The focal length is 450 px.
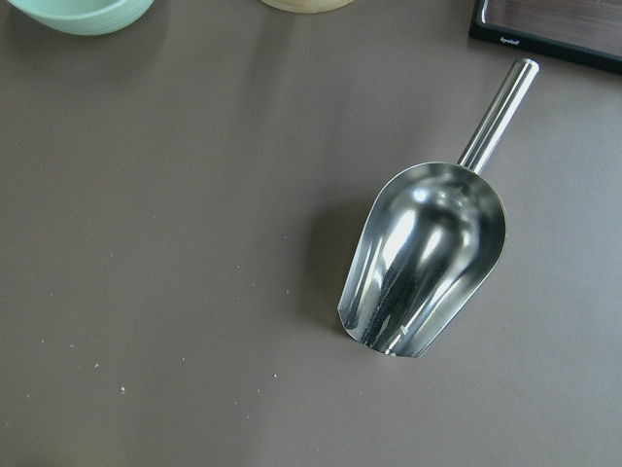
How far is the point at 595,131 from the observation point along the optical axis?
37.5 cm

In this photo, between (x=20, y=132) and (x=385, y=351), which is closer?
(x=385, y=351)

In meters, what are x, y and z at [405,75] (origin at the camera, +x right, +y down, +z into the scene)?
(0.079, -0.133, 0.381)

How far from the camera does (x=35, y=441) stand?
0.325m

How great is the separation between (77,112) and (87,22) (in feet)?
0.242

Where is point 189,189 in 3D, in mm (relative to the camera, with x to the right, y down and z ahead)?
(-99, -34, 361)

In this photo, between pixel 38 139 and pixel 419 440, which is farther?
pixel 38 139

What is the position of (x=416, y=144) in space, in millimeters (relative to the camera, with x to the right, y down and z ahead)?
(86, -72, 371)

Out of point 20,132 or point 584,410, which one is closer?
point 584,410

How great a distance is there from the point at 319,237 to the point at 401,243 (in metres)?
0.064

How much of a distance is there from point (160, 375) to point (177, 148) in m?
0.178

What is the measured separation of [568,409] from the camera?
0.336 meters

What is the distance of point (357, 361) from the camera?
0.340m

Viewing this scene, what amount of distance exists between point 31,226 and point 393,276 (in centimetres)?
28.4

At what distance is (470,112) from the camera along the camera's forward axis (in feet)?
1.235

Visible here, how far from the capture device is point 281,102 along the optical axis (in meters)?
0.375

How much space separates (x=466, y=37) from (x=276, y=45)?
16.4 cm

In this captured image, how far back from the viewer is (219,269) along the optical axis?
0.350 meters

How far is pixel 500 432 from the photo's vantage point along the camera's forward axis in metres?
0.332

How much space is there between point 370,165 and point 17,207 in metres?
0.284

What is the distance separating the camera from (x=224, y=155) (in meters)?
0.366
